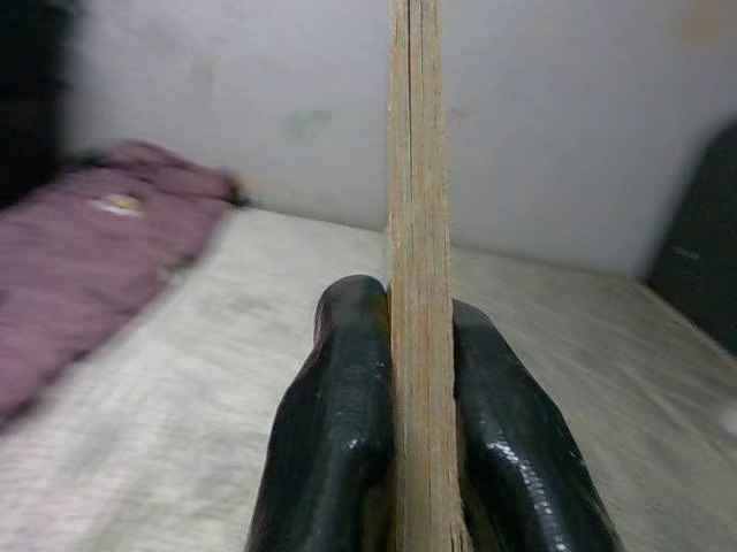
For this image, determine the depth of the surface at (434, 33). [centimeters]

~8.6 centimeters

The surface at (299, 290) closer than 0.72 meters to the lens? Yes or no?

no

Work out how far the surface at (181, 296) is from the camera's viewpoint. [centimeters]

~88.5 centimeters

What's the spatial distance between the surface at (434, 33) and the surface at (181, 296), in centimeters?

~88.4 centimeters

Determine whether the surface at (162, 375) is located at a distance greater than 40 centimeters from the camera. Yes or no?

yes

